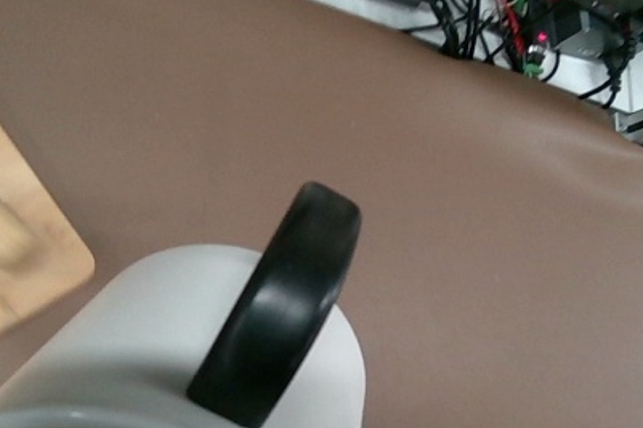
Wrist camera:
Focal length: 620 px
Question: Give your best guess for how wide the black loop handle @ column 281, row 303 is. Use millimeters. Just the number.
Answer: 14

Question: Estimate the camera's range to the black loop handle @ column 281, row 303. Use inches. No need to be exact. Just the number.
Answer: 4

